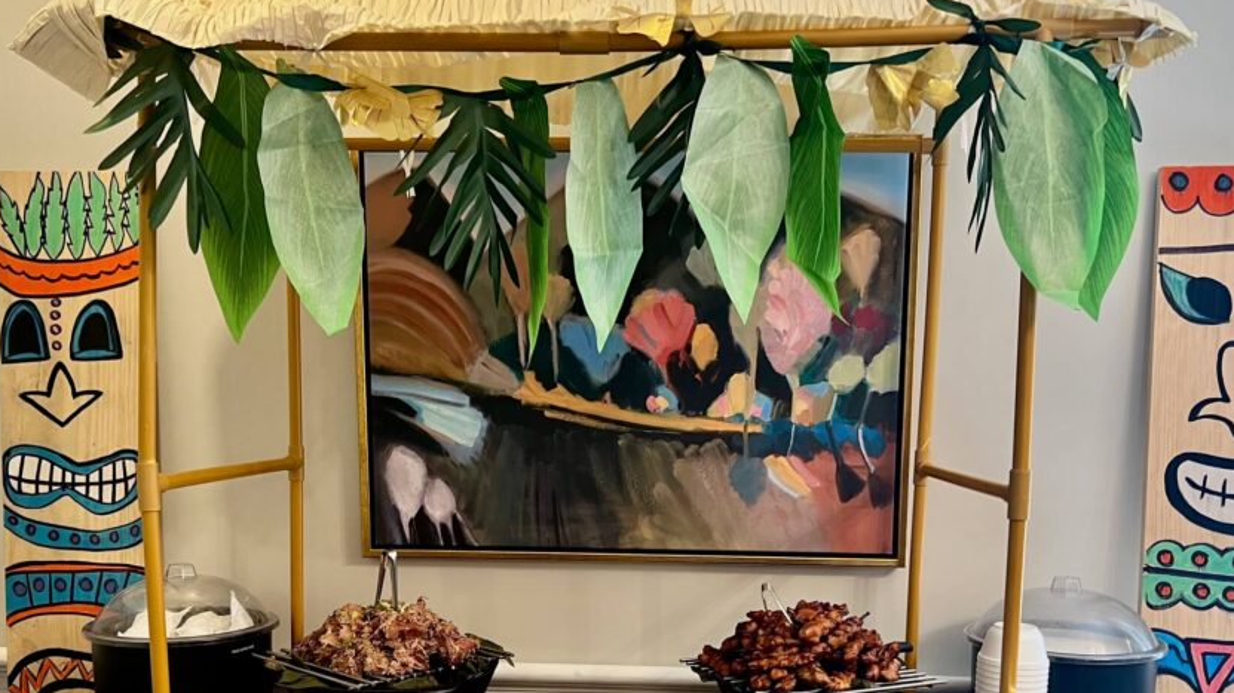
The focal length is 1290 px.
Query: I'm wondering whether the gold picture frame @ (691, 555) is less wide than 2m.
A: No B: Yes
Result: B: Yes
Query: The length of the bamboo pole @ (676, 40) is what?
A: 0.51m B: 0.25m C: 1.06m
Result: C: 1.06m
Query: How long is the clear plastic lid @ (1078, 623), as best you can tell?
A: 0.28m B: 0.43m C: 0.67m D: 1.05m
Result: A: 0.28m
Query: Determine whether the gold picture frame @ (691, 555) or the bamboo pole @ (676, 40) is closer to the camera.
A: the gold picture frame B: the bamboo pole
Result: B: the bamboo pole
